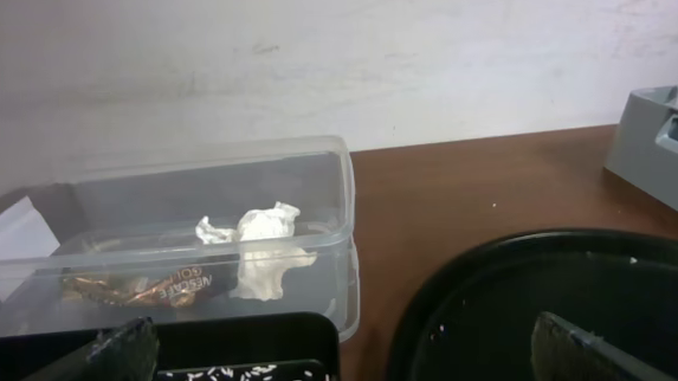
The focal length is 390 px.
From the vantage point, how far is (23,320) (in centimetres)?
29.6

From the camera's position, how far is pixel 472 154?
600 millimetres

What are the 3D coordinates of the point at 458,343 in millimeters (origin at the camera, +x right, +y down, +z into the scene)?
(92, 118, 291)

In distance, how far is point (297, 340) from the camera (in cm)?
27.9

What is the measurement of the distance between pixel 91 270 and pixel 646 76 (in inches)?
31.99

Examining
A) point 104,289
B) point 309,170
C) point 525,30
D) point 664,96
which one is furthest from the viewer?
point 525,30

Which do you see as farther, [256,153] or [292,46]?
[292,46]

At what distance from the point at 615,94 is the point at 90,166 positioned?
2.861ft

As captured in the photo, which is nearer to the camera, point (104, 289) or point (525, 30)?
point (104, 289)

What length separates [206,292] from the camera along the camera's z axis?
281 millimetres

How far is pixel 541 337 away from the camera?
0.089m

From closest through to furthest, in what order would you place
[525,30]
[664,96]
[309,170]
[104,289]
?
[104,289] < [309,170] < [664,96] < [525,30]

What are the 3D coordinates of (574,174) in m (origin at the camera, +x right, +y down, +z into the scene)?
(0.323, -0.022, 0.517)

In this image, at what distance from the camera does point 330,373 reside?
10.82 inches

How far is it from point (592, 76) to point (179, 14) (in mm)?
642

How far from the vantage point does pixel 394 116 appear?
0.622 metres

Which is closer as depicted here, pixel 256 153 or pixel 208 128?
pixel 256 153

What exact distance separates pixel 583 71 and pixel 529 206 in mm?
314

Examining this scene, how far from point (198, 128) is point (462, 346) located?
49.3cm

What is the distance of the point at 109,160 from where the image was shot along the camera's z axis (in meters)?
0.611

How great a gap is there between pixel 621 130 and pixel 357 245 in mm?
384

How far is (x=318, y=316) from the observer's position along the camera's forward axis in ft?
0.878

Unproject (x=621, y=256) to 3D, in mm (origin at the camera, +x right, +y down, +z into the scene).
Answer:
(274, 64, 361)
